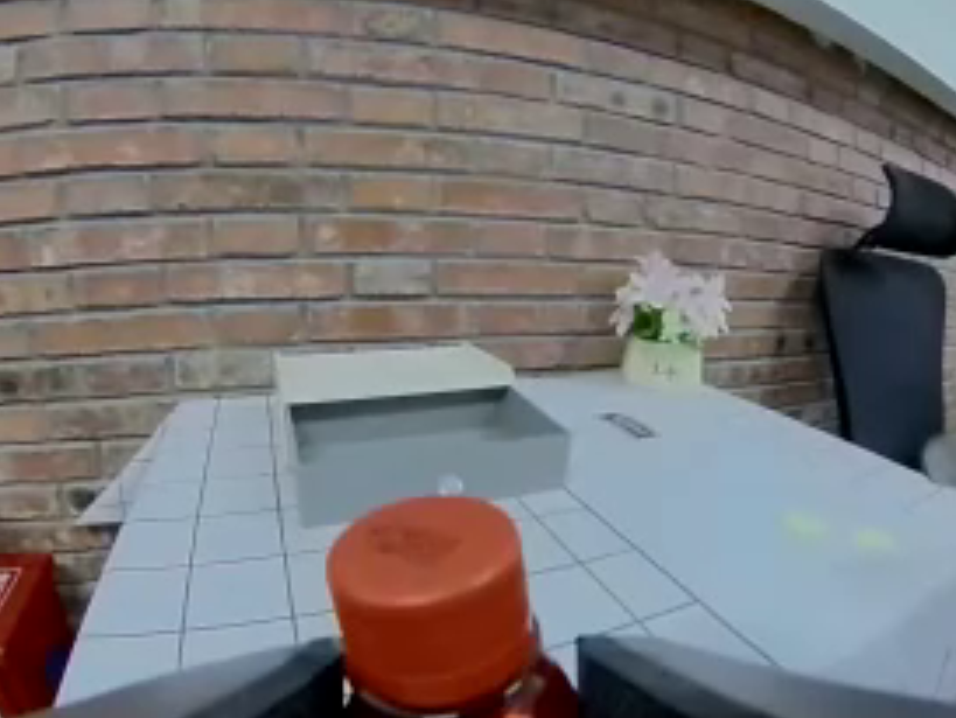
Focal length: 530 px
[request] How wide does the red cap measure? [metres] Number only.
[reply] 0.032
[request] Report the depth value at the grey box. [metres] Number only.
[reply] 0.431
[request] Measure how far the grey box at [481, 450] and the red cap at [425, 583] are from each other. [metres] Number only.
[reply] 0.349
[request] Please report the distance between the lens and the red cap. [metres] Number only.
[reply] 0.084
